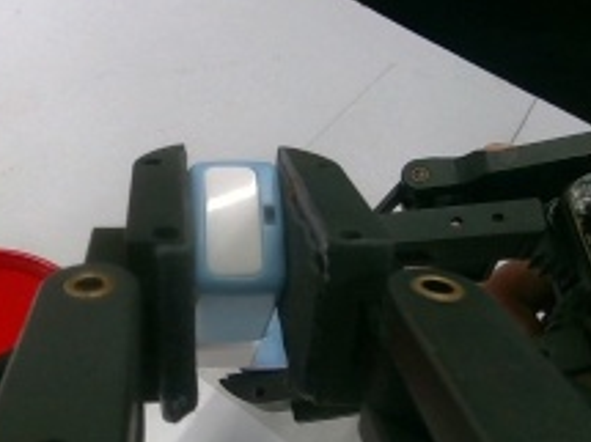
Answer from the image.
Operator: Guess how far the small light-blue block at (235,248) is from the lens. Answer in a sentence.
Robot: The small light-blue block at (235,248) appears at a camera distance of 0.101 meters.
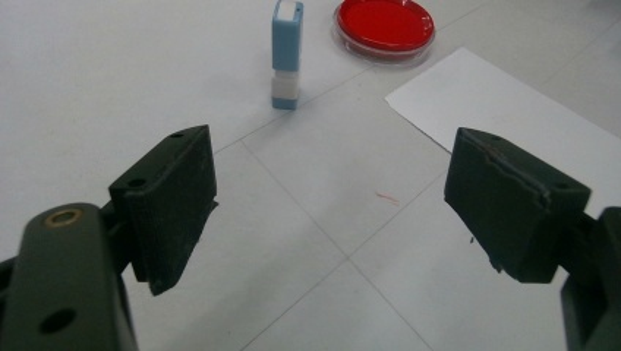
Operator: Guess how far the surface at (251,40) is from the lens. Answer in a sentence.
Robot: The surface at (251,40) appears at a camera distance of 0.242 meters.
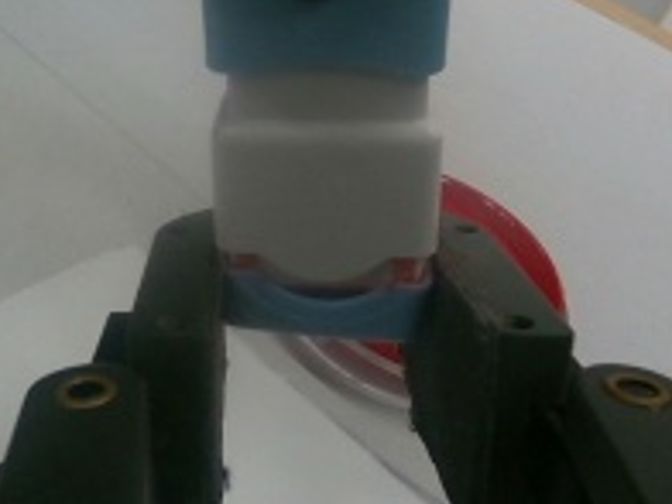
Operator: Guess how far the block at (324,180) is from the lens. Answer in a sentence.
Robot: The block at (324,180) appears at a camera distance of 0.085 meters.
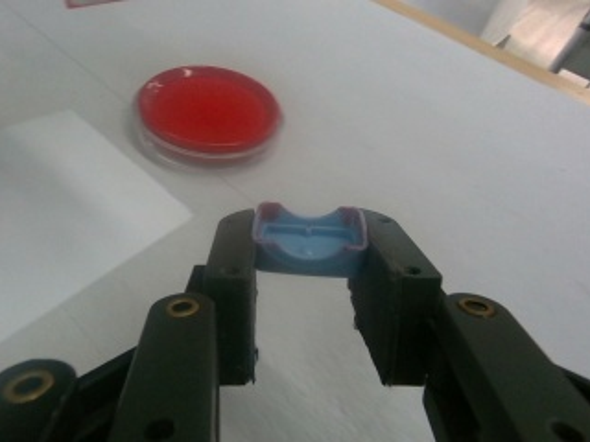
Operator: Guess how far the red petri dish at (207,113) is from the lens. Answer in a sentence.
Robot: The red petri dish at (207,113) appears at a camera distance of 0.209 meters.
